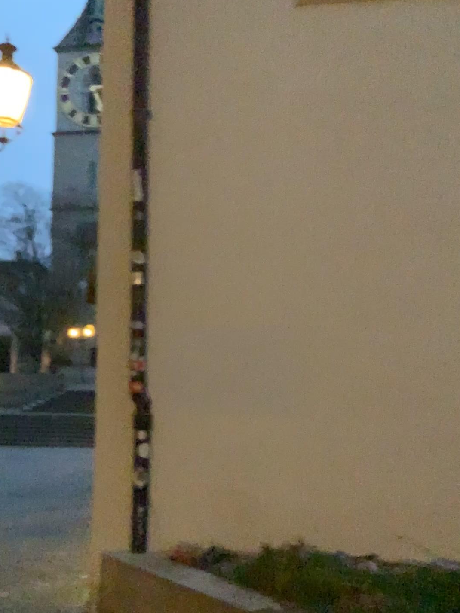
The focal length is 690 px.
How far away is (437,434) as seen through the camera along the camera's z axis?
431 cm

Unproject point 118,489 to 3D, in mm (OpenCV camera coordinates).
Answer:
(-725, 1189, 4446)

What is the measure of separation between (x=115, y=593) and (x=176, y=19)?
12.4 feet

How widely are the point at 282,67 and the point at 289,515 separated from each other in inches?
116

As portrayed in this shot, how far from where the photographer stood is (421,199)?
4464mm

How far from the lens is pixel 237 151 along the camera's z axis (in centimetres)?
464

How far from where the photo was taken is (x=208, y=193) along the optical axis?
464 cm

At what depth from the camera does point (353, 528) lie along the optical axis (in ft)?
14.1

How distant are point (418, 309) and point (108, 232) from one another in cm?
207

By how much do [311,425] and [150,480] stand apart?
110 cm

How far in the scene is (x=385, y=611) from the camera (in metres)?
3.10

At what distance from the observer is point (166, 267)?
4617 millimetres

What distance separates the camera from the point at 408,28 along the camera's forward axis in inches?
180

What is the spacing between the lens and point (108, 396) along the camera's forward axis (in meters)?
4.38

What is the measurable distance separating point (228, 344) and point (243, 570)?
1406mm

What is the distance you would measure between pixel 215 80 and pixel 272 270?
136cm

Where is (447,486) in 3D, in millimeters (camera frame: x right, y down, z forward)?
(1346, 1117, 4273)

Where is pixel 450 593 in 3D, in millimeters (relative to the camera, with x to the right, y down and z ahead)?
(1016, 1322, 3168)
